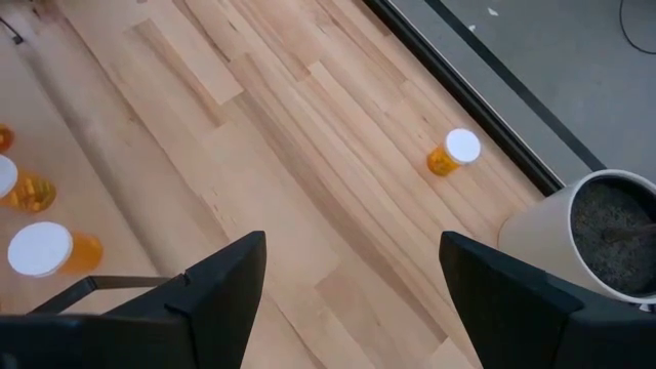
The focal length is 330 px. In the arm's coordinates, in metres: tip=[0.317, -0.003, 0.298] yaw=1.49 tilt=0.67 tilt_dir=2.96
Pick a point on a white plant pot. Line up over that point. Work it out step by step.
White plant pot: pixel (536, 237)
Where the gripper would land: (312, 279)
Gap right in the image ≈ 0.243 m
Gap up in the image ≈ 0.044 m
Image right, in the arm's axes = (cos(yaw), sin(yaw)) = (cos(1.49), sin(1.49)) = (0.081, 0.997)
Image up, in the arm's axes = (-sin(yaw), cos(yaw)) = (-0.997, 0.081)
Move = gap right × image right + gap up × image up = 0.243 × (0.081, 0.997) + 0.044 × (-0.997, 0.081) = (-0.024, 0.246) m
Goal = tip + move = (0.317, -0.003) + (-0.024, 0.246) = (0.293, 0.243) m
Length of the move = √((-0.024)² + 0.246²) = 0.247 m
Lined up to begin with (within 0.02 m)? 0.247 ≥ 0.02, so no
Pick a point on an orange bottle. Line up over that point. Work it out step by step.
Orange bottle: pixel (51, 250)
Where the gripper would land: (312, 279)
Gap right in the image ≈ -0.230 m
Gap up in the image ≈ 0.016 m
Image right, in the arm's axes = (cos(yaw), sin(yaw)) = (cos(1.49), sin(1.49)) = (0.081, 0.997)
Image up, in the arm's axes = (-sin(yaw), cos(yaw)) = (-0.997, 0.081)
Move = gap right × image right + gap up × image up = -0.230 × (0.081, 0.997) + 0.016 × (-0.997, 0.081) = (-0.035, -0.228) m
Goal = tip + move = (0.317, -0.003) + (-0.035, -0.228) = (0.282, -0.231) m
Length of the move = √((-0.035)² + (-0.228)²) = 0.231 m
Lined up to begin with (within 0.02 m)? 0.231 ≥ 0.02, so no
